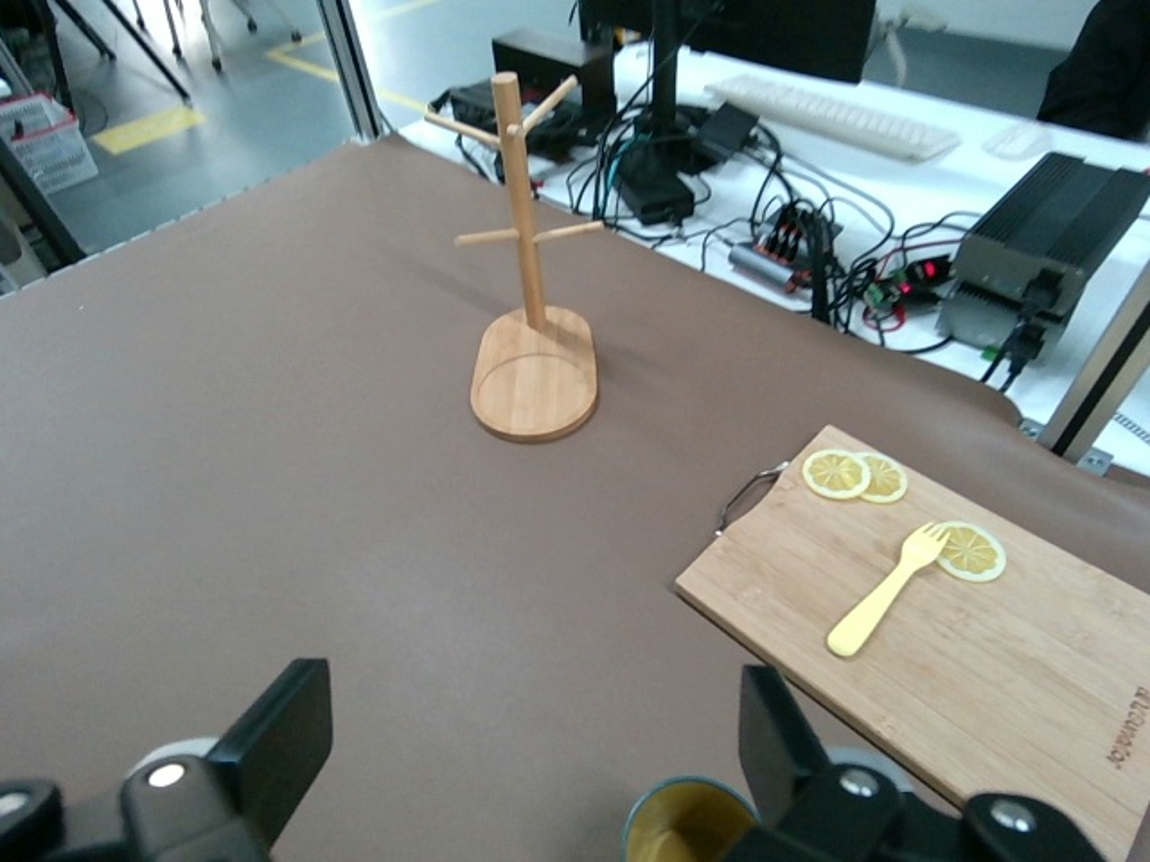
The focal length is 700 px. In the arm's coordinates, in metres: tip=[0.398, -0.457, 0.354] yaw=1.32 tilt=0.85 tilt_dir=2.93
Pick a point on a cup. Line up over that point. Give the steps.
Cup: pixel (689, 818)
Spot straight below the gripper: below the image
Offset right in the image ~ 0.059 m
Offset up in the image ~ 0.057 m
Image right, in the arm's axes = (cos(yaw), sin(yaw)) = (cos(1.32), sin(1.32)) = (0.248, 0.969)
Image up, in the arm's axes = (-sin(yaw), cos(yaw)) = (-0.969, 0.248)
Move = offset right * image right + offset up * image up = 0.059 * (0.248, 0.969) + 0.057 * (-0.969, 0.248) = (-0.041, 0.071) m
Goal = tip + move = (0.398, -0.457) + (-0.041, 0.071) = (0.357, -0.386) m
Length of the move = sqrt((-0.041)**2 + 0.071**2) = 0.082 m
Lined up to begin with (within 0.02 m)? 0.082 >= 0.02, so no
